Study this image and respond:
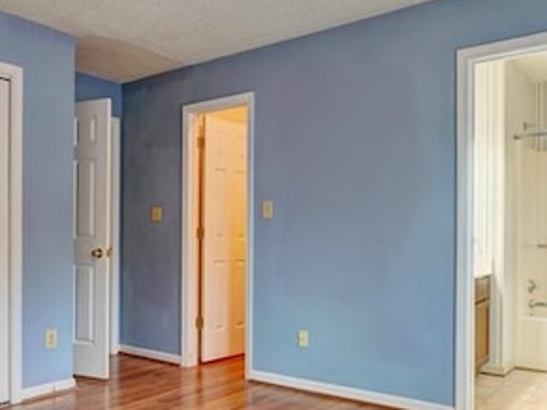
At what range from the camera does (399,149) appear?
132 inches

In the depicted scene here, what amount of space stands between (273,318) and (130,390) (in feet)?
3.60

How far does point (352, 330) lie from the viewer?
11.4ft

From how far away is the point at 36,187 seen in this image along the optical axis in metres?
3.60

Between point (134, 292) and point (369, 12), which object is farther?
point (134, 292)

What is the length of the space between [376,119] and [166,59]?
182 centimetres

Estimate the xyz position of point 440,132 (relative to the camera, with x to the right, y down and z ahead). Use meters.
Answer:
(0.98, -0.41, 3.18)

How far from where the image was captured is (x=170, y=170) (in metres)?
4.61

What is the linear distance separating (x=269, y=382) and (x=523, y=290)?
2381 millimetres

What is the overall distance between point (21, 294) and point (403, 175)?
8.24 ft

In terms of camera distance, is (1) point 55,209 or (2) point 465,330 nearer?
(2) point 465,330

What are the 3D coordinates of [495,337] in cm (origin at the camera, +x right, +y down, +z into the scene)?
(170, 102, 404)

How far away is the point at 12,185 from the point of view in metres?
3.47

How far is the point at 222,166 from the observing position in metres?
4.77

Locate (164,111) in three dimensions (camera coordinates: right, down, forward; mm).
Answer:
(-912, -770, 4701)

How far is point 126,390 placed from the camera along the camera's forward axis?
3.69 m

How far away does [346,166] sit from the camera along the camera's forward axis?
3.59 meters

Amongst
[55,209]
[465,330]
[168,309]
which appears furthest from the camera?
[168,309]

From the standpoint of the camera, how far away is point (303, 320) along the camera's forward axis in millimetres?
3716

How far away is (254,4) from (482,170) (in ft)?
6.68

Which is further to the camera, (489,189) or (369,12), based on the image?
(489,189)

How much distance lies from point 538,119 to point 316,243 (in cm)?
281

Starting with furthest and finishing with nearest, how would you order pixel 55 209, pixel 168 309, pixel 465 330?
1. pixel 168 309
2. pixel 55 209
3. pixel 465 330
